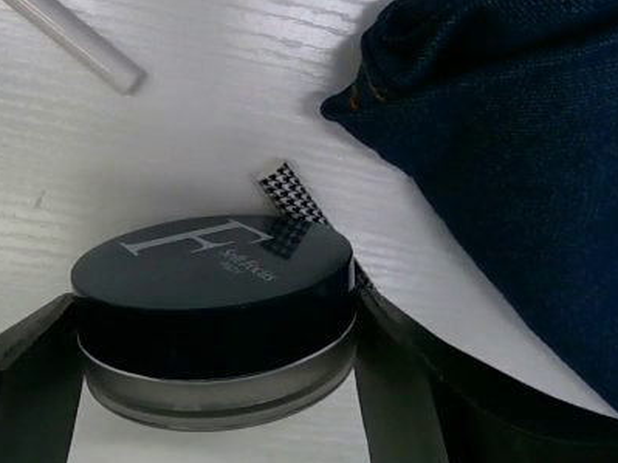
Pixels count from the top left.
Need depth of pixel 299,418 from the camera. Roughly is fine. Tell me briefly.
8 inches.
Tell me how far into the scene pixel 205,115 sits, measured from the camera. Roughly is fine. Tell me briefly.
It's 6 inches away.
Pixel 422,231 and pixel 0,75: which is further from the camera? Tell me briefly.
Pixel 422,231, by depth.
What is the distance between the camera and pixel 194,163? Roughly is fine. Tell me briefly.
That's 7 inches.
is pixel 267,53 closer than 3 inches to the camera
No.
